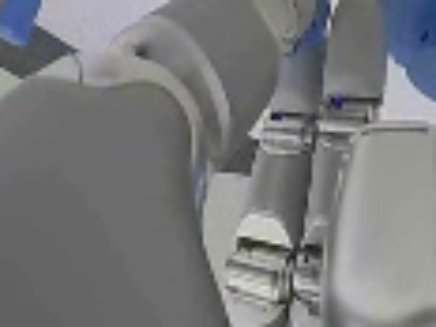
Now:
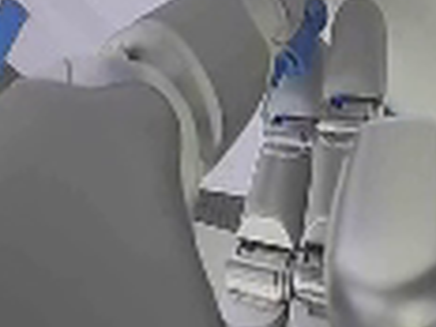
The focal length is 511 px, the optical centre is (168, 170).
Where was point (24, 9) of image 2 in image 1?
out of view
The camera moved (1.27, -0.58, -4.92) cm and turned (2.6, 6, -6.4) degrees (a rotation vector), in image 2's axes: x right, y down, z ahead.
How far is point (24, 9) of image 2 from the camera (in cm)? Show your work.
Match in image 1: out of view, so can't triangulate
Depth by eye ≈ 24.6 cm
